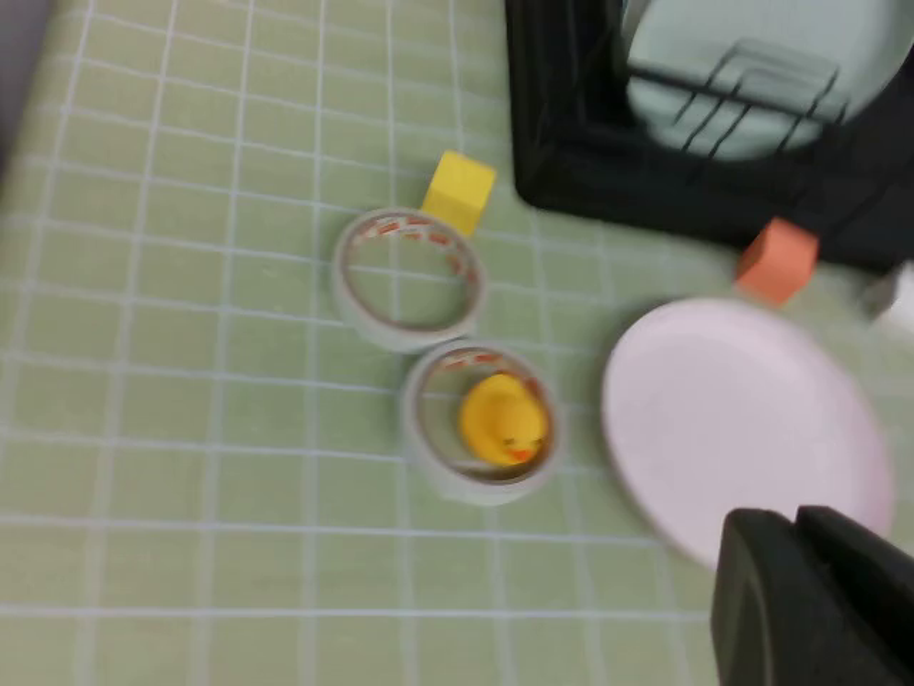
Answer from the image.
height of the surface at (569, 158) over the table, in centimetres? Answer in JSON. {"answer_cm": 3.6}
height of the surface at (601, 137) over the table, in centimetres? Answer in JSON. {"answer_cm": 3.9}
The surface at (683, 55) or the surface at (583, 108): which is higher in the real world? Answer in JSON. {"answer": "surface at (683, 55)"}
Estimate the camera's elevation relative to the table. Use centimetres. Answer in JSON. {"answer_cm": 41.7}
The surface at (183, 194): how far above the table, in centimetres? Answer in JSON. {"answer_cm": 0.0}
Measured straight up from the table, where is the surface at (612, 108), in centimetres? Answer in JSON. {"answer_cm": 3.1}
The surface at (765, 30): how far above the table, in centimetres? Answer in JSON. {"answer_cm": 11.6}
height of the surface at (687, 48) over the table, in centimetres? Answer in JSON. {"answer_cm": 9.3}
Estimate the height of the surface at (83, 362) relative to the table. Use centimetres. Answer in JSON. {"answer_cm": 0.0}
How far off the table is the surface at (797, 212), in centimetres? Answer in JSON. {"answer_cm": 3.1}
